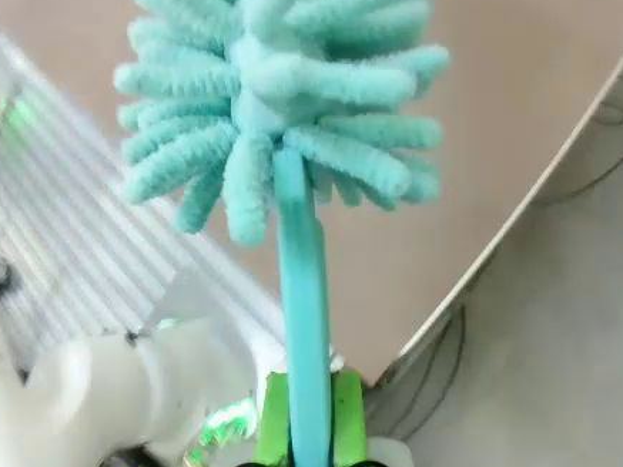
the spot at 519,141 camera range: 14.9 inches
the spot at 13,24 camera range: 27.0 inches
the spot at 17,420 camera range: 11.5 inches
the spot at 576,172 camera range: 45.3 inches
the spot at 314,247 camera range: 4.5 inches
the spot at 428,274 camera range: 15.5 inches
